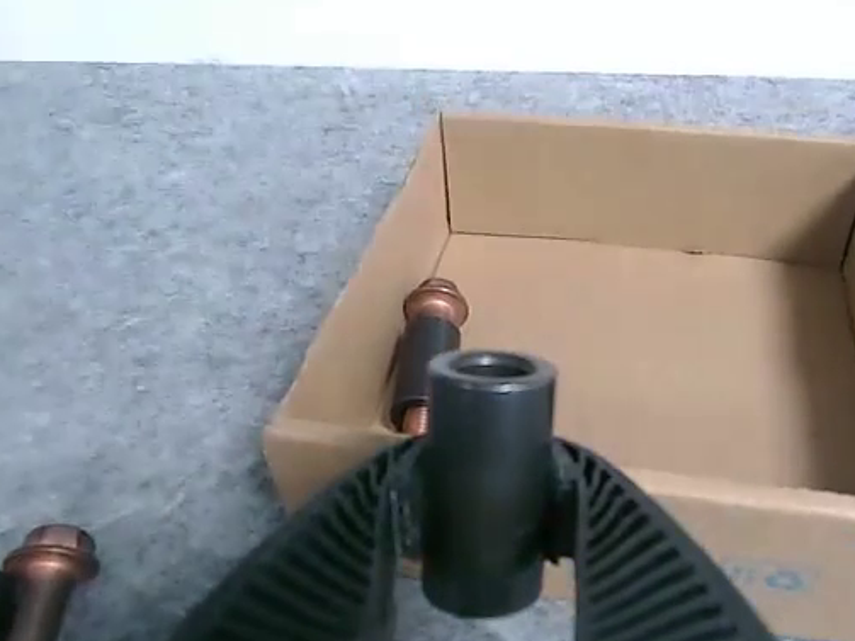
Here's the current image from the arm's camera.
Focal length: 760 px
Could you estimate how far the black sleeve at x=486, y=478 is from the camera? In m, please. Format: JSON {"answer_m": 0.11}
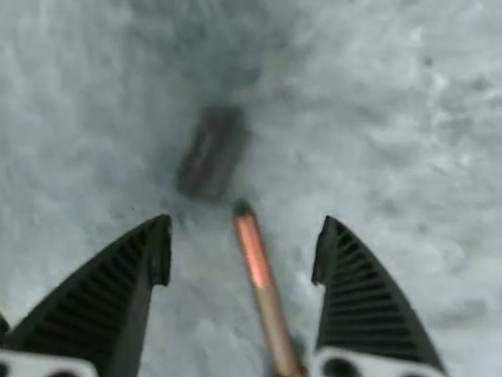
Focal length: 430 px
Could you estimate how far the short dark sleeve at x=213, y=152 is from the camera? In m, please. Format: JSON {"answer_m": 0.17}
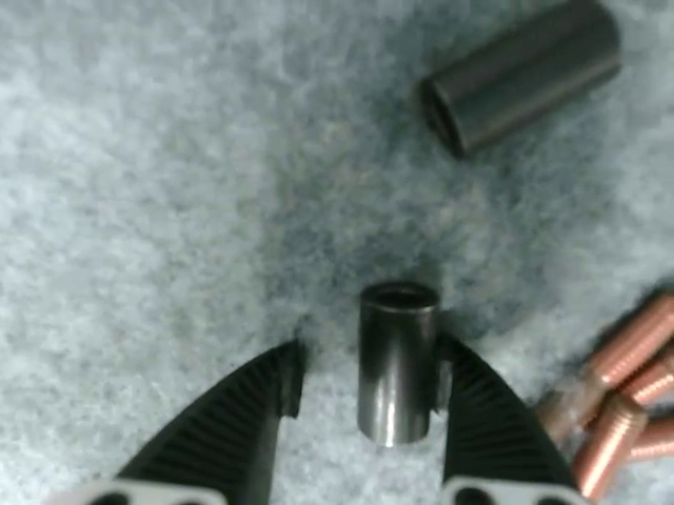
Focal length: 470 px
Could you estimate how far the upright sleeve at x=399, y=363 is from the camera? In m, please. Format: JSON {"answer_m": 0.11}
